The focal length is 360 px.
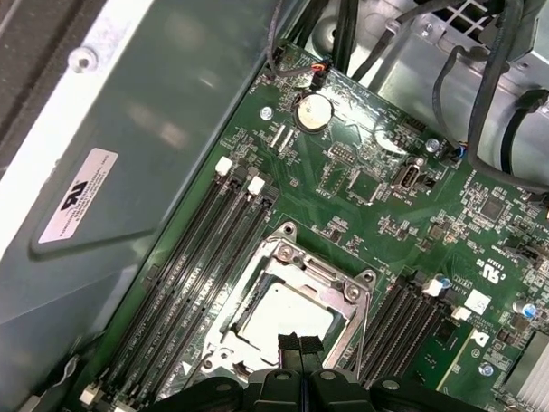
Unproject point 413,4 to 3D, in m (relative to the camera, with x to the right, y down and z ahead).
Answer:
(0.085, -0.124, 0.218)

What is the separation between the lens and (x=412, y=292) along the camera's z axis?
0.20 m

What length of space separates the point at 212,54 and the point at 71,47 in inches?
3.13

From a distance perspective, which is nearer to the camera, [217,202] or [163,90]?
[163,90]

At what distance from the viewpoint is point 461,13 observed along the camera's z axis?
20.5cm

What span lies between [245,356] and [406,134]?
0.16 metres

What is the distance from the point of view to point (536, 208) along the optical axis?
0.21 metres

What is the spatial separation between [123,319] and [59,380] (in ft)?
0.14

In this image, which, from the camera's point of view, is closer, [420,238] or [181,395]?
[181,395]

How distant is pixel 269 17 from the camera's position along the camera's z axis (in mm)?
180

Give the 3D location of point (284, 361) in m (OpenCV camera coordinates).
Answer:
(0.004, 0.055, 0.125)

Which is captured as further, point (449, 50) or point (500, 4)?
point (449, 50)

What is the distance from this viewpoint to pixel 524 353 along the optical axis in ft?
0.70

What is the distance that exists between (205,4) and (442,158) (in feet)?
0.54

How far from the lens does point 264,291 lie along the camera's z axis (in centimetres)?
20.8

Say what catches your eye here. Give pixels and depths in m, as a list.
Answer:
- motherboard (369,188): 0.213 m

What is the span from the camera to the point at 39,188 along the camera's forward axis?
64 millimetres

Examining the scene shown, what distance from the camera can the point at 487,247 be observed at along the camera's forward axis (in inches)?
8.44
